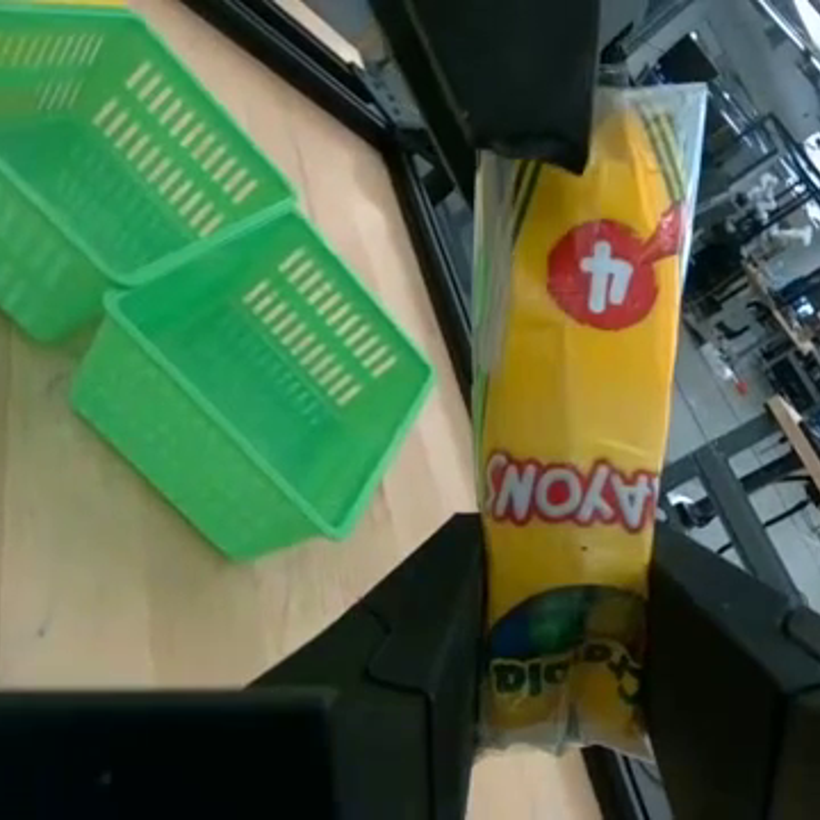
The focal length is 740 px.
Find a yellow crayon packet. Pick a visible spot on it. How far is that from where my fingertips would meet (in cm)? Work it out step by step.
Where the fingertips would meet: pixel (550, 542), depth: about 10.9 cm
Yellow crayon packet: pixel (577, 411), depth: about 8.2 cm
Ahead = object depth - fingertip depth = 8.2 - 10.9 = -2.7 cm
Right of the fingertips: about 0.0 cm
Down from the fingertips: about -1.9 cm
Straight-line distance = sqrt(ahead^2 + right^2 + down^2) = sqrt((-2.7)^2 + 0.0^2 + (-1.9)^2) = 3.3 cm
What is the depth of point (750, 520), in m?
2.548
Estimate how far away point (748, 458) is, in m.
3.018
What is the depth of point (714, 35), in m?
4.662
